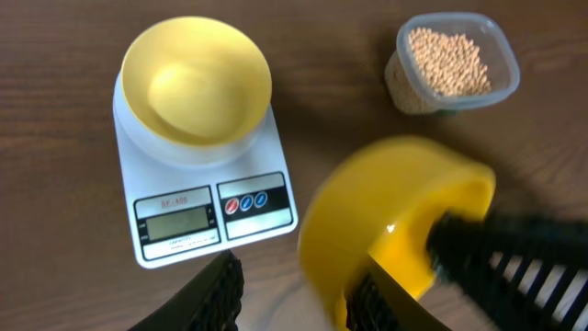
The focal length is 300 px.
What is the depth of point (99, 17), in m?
0.318
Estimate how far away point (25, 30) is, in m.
0.295
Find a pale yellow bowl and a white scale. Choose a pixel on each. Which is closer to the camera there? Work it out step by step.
Pale yellow bowl: at (157, 55), depth ≈ 25.6 cm
White scale: at (266, 165), depth ≈ 30.3 cm
Comparison: 25.6 < 30.3
Answer: pale yellow bowl
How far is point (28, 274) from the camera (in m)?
0.247
